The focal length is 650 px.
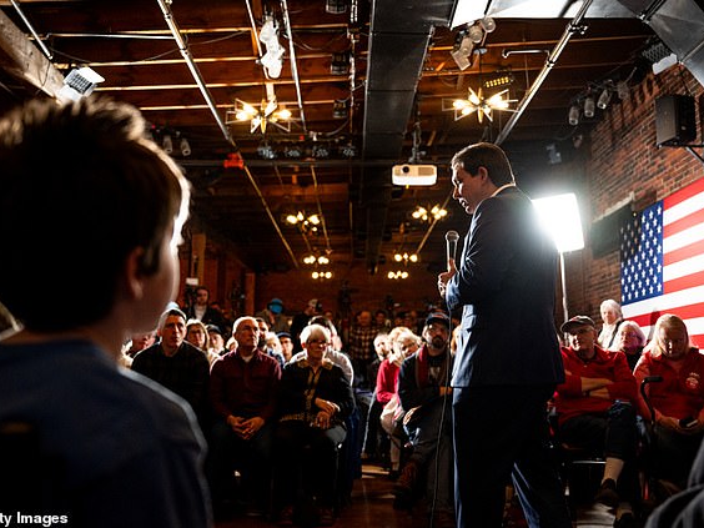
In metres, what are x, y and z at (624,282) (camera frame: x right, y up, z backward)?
(3.23, -0.22, -7.68)

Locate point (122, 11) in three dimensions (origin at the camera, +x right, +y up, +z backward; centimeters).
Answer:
(-206, 226, -579)

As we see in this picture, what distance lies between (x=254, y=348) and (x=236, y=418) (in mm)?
569

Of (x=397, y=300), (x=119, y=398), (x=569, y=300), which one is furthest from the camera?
(x=397, y=300)

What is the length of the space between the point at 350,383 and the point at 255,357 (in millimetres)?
780

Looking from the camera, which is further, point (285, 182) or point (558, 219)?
point (285, 182)

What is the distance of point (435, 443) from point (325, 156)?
510 cm

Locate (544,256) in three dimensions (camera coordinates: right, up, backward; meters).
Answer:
(0.71, 0.03, -2.37)

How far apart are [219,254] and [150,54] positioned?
10486mm

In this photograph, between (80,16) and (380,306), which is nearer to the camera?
(80,16)

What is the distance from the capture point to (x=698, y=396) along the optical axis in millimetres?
4291

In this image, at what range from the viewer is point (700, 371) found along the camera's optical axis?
432 centimetres

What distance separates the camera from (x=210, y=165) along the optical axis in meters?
9.34

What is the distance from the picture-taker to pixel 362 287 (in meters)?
20.1

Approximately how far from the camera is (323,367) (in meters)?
5.02

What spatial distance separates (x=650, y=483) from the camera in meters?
4.10

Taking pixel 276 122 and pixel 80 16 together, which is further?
pixel 276 122

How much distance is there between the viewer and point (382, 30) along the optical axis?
517cm

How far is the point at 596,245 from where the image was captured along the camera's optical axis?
875cm

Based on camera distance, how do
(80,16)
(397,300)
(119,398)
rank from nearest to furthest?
(119,398)
(80,16)
(397,300)

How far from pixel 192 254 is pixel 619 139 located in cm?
856

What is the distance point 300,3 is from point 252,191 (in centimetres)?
675

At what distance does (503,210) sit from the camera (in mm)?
2337
